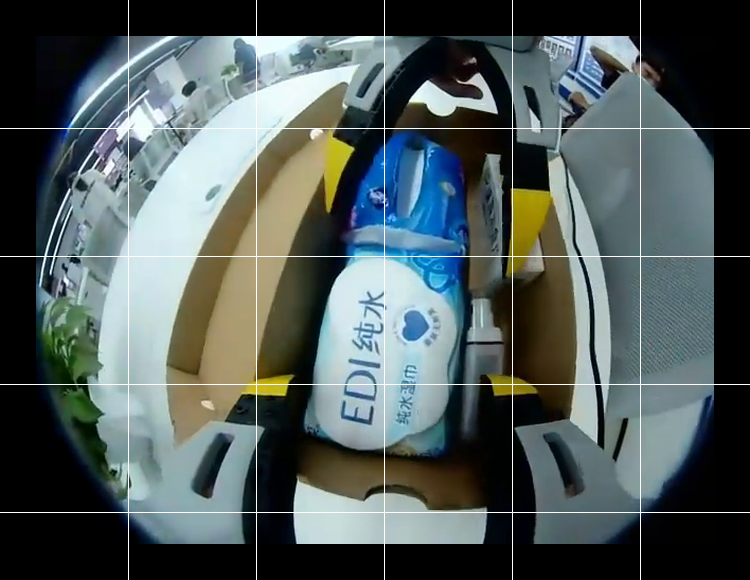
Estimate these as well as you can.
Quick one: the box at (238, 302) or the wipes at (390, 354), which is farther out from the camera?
The more distant is the box.
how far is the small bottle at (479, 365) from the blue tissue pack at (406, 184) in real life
Close to 142 millimeters.
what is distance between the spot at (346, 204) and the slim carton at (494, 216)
Around 114 millimeters.
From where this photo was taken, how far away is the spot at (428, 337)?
114 millimeters from the camera.
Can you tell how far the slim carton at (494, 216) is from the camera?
Close to 154 millimeters.
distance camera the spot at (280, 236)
The camera is 128 millimeters from the spot at (280, 236).
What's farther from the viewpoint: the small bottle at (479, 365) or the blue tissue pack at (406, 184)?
Farther: the blue tissue pack
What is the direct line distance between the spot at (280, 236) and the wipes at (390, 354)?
About 96 millimeters, straight-line.
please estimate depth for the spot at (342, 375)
112 millimeters from the camera.
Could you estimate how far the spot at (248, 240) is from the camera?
I'd say 194 millimeters.
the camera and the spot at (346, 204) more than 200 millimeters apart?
no
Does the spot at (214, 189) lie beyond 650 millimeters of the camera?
no
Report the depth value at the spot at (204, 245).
The depth is 179 millimeters.
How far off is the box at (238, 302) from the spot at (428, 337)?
About 129 millimeters apart.
